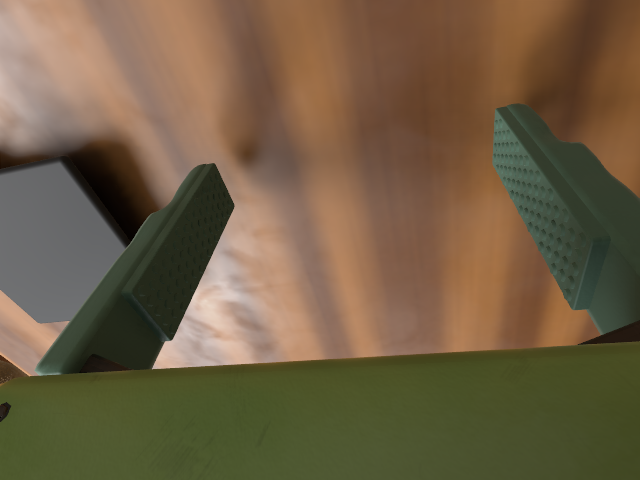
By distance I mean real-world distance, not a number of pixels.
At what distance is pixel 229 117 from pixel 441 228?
0.350 ft

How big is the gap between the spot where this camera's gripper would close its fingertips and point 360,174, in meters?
0.018

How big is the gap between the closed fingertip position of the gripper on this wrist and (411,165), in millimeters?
30

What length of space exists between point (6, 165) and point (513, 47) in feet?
0.722

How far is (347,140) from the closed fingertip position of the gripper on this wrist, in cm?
1.3

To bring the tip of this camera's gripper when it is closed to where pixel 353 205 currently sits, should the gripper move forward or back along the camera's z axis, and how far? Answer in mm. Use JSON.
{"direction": "forward", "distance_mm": 27}

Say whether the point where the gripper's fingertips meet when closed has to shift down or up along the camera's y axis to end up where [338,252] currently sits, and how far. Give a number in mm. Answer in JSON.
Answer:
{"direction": "down", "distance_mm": 36}

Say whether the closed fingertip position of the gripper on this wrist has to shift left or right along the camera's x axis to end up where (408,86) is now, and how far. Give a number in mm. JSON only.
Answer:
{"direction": "right", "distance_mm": 21}

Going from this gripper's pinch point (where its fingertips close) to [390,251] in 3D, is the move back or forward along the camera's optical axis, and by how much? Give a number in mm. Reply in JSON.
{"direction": "forward", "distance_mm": 43}

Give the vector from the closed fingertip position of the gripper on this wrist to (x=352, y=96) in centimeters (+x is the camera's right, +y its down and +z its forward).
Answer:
(0.1, -2.4, -0.4)

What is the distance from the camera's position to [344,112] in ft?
0.468

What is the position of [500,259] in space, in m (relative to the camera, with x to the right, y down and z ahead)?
(0.090, 0.010, 0.183)

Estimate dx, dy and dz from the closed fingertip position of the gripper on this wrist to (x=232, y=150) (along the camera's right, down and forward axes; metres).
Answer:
(-0.048, -0.009, 0.015)

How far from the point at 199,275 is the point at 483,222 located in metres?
0.126

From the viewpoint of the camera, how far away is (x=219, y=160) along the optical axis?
0.529 feet

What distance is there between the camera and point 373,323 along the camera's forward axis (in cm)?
22.4

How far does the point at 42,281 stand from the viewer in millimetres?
195

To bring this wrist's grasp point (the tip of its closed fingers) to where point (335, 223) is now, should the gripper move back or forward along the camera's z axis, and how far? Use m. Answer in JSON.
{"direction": "forward", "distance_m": 0.035}

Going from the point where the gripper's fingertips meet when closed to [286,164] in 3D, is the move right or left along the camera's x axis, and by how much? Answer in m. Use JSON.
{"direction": "left", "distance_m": 0.026}

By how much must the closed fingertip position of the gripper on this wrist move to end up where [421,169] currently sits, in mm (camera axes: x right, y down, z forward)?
(32, 0, 12)
